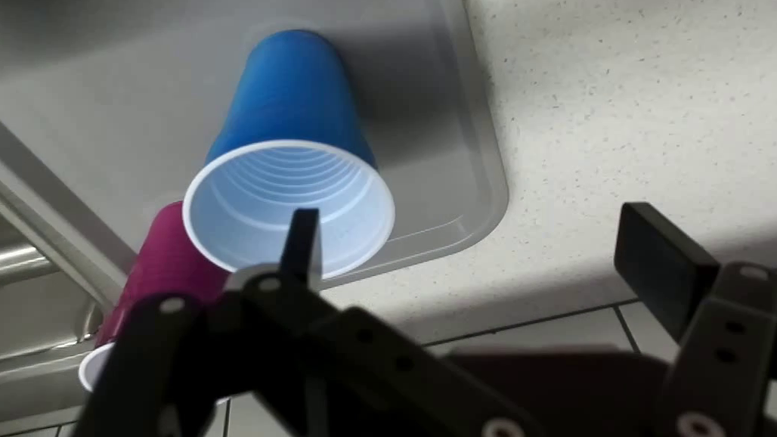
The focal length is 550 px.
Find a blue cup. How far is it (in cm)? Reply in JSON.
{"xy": [237, 204], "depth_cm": 28.2}
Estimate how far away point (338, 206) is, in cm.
29.0
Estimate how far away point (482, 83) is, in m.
0.35
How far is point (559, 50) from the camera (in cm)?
34.1
